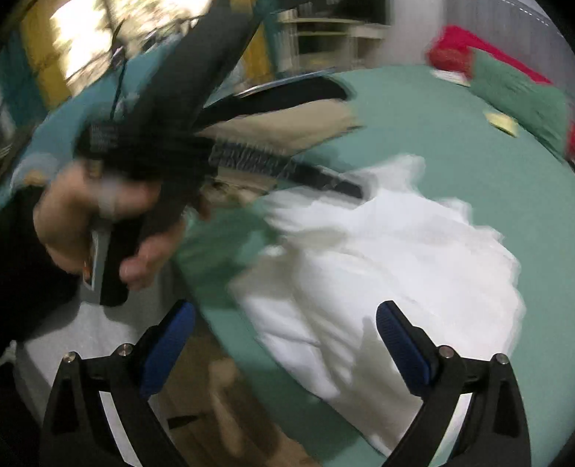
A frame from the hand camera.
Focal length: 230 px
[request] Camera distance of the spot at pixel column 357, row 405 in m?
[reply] 0.142 meters.
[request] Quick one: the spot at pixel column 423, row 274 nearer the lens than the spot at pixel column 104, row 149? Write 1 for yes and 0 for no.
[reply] 0
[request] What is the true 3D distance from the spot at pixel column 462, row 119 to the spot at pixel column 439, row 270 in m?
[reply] 0.556 meters.
